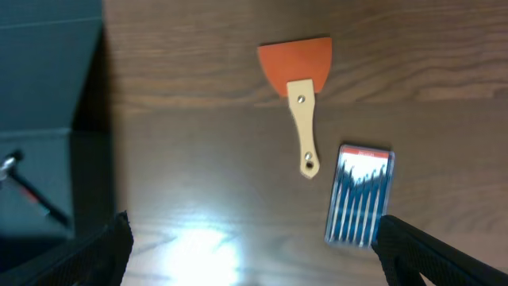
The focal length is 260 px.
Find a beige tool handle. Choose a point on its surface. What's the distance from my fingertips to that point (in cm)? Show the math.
Where the fingertips would meet: pixel (251, 236), depth ≈ 9.5 cm
Beige tool handle: pixel (300, 87), depth ≈ 33.5 cm
Forward = object depth − fingertip depth = 33.5 − 9.5 = 24.0 cm
Right of the fingertips ≈ 6.4 cm
Down from the fingertips ≈ -10.5 cm
Straight-line distance = √(forward² + right² + down²) = √(24.0² + 6.4² + (-10.5)²) = 27.0 cm
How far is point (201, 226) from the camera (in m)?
0.364
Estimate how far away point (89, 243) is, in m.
0.072
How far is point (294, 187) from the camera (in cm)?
35.5
